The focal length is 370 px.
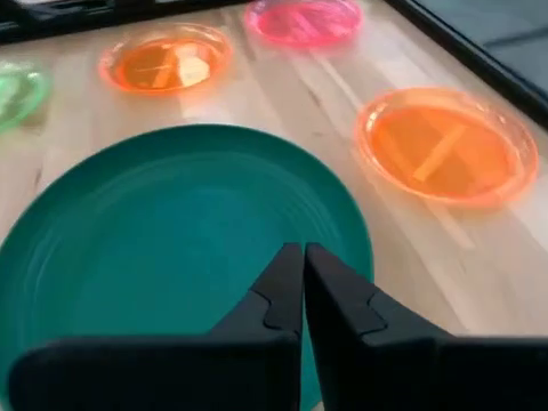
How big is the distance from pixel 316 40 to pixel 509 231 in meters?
0.341

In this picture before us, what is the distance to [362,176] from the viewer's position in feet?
1.103

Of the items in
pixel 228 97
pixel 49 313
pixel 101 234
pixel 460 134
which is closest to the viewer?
pixel 49 313

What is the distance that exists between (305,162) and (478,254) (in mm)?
152

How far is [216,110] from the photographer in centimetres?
40.4

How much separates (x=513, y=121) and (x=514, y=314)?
8.66 inches

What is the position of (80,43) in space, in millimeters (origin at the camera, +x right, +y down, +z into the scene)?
(-276, -230, 517)

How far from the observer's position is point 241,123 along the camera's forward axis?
388 millimetres

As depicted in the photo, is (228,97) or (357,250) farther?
(228,97)

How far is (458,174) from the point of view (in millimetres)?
335

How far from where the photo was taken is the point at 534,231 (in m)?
0.294

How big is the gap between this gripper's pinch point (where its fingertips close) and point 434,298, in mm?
188

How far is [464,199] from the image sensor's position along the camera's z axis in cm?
31.6

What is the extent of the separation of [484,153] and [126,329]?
0.344 m

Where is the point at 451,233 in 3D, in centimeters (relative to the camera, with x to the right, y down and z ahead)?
(14.0, 2.2, 29.4)

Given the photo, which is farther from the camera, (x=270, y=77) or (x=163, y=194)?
(x=270, y=77)

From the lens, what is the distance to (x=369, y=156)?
0.351 meters

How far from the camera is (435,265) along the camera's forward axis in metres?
0.276

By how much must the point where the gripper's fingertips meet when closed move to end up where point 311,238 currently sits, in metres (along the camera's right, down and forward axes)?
(0.020, 0.006, 0.176)

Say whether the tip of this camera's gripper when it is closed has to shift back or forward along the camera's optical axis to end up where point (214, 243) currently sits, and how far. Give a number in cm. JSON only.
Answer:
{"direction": "forward", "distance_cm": 18.1}

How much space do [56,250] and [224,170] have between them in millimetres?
149

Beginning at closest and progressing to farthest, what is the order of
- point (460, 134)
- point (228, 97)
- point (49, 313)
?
point (49, 313) < point (460, 134) < point (228, 97)

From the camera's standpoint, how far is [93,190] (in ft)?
1.033

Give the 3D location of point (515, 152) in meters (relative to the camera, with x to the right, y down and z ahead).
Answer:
(0.227, -0.050, 0.351)

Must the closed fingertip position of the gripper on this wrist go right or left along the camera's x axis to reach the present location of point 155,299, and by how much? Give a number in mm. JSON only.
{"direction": "left", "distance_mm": 92}

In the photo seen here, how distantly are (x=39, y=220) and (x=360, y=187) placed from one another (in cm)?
26.7

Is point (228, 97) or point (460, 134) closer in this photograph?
point (460, 134)
